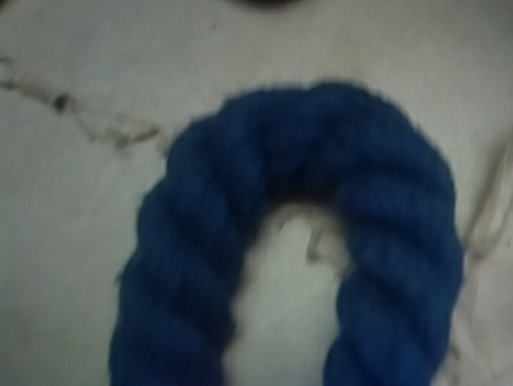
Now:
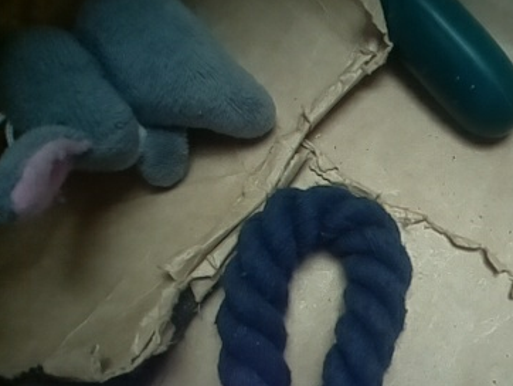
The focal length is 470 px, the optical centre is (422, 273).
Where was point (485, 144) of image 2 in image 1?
[270, 0]
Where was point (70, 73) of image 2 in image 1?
out of view
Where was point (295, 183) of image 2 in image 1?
out of view
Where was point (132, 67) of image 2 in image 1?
out of view
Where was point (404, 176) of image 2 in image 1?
[124, 63]
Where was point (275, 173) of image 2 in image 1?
out of view
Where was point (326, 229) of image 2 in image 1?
moved
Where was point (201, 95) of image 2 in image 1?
out of view
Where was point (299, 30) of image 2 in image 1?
out of view
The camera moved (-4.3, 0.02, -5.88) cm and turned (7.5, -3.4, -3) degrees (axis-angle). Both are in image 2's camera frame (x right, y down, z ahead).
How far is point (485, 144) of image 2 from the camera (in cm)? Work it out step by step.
In image 1: (270, 0)
Lens distortion: too large to triangulate
Depth ~ 15.7 cm
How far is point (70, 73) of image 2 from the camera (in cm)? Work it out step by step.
In image 1: out of view, so can't triangulate
Depth ~ 10.0 cm
